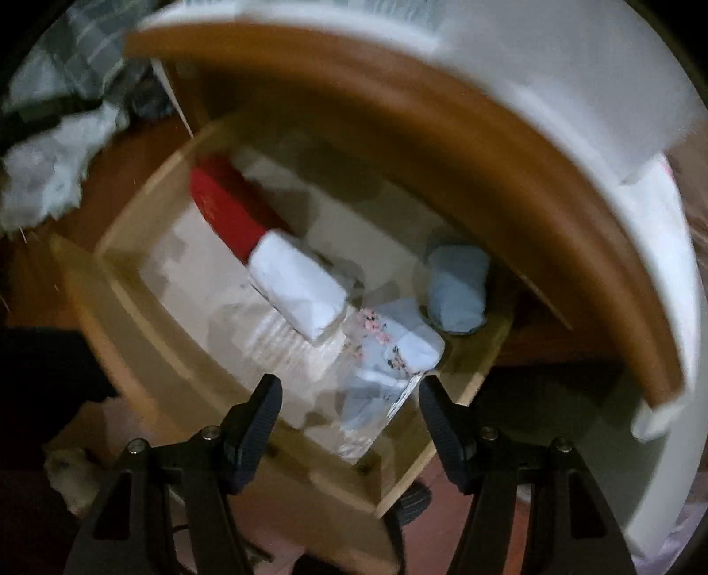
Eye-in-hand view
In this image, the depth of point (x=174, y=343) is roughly 210 millimetres.
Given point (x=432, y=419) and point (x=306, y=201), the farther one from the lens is point (x=306, y=201).
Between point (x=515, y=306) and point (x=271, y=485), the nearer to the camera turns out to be point (x=271, y=485).
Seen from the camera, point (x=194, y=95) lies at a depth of 179 millimetres.
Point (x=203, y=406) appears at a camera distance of 168 millimetres.
